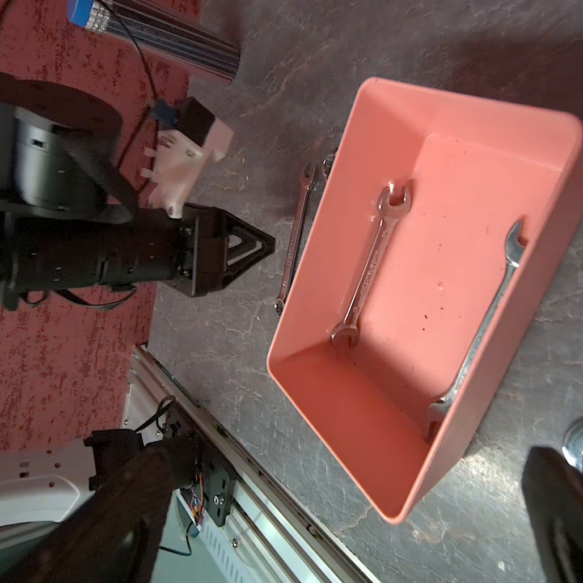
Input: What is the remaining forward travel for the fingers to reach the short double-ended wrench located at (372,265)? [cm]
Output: 24.5
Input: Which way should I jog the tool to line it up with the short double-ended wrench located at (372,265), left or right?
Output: right
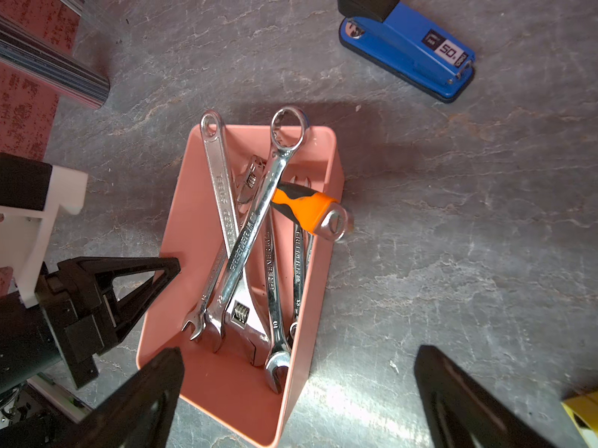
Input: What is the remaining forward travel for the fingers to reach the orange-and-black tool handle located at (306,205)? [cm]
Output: 10.6
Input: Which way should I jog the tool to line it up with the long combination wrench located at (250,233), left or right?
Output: left
